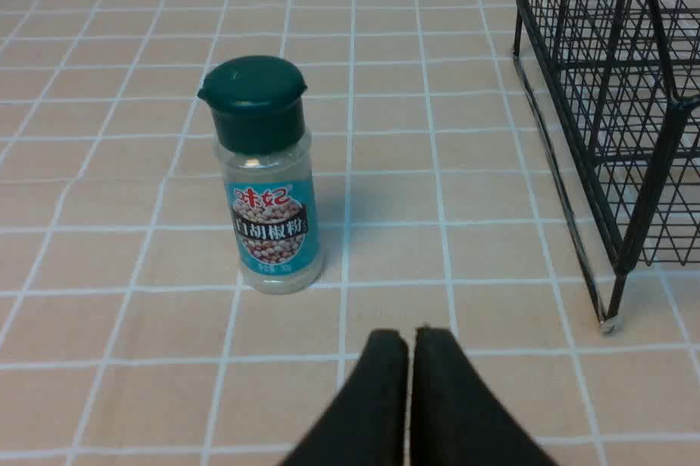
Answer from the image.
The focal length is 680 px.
Along whichever side is longest, how long is the seasoning bottle?
Around 10.3 centimetres
From this photo, how wide is the seasoning bottle?
Around 3.4 centimetres
The seasoning bottle — depth?
Around 24.9 centimetres
